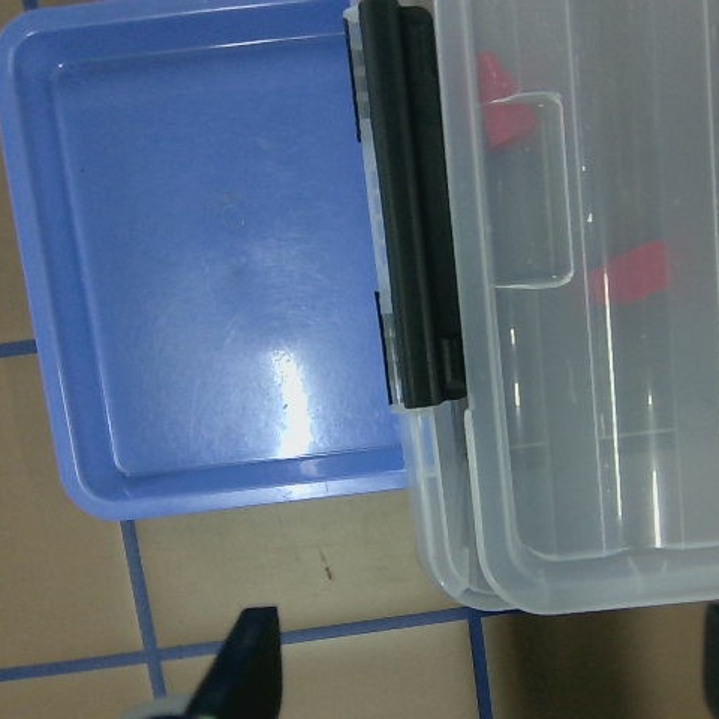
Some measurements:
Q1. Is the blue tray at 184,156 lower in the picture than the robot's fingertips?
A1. No.

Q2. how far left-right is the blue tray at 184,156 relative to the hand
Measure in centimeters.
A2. It comes to 18.6 cm left.

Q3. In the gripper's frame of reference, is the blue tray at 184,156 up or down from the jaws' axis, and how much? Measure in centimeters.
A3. Move the gripper 16.3 cm up.

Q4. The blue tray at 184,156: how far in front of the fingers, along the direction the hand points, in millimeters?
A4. Looks like 325 mm.

